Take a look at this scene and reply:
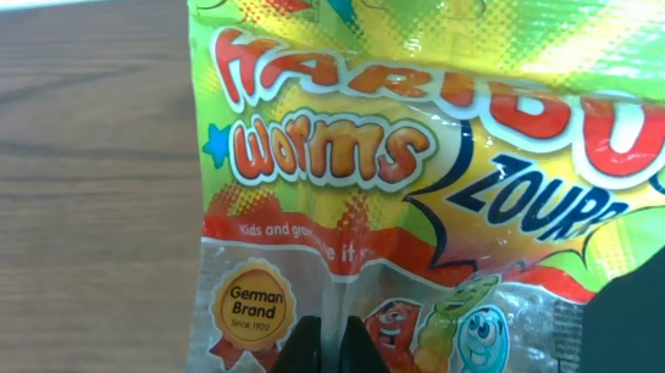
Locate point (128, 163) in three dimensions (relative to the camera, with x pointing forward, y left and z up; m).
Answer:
(0.288, 0.149, 0.016)

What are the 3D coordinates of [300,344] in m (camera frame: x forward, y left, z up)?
(0.075, 0.006, -0.030)

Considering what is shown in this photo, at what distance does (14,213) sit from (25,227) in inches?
0.56

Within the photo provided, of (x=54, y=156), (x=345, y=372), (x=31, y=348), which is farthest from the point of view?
(x=54, y=156)

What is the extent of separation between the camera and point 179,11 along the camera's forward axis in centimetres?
31.5

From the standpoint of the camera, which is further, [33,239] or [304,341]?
[33,239]

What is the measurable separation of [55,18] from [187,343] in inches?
11.08

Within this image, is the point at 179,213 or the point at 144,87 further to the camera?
the point at 144,87

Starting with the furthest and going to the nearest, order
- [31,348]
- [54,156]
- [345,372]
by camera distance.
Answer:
[54,156] → [31,348] → [345,372]

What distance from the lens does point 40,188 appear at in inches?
11.33

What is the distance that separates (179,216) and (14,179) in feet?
0.441

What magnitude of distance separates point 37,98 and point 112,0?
0.099 meters

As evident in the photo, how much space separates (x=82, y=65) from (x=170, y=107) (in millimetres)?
85

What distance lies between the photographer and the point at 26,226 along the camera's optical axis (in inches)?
11.09

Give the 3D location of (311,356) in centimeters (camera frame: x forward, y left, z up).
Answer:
(7.2, 0.4, -3.1)

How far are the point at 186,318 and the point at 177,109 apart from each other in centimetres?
15.1

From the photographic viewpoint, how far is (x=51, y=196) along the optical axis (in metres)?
0.286

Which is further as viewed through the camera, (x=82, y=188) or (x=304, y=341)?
(x=82, y=188)

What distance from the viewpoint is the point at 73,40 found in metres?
0.315

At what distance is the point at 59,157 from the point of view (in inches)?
11.51

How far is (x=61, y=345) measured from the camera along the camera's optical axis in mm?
260

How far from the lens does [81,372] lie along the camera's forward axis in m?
0.256

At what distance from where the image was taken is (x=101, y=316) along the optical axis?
0.263m
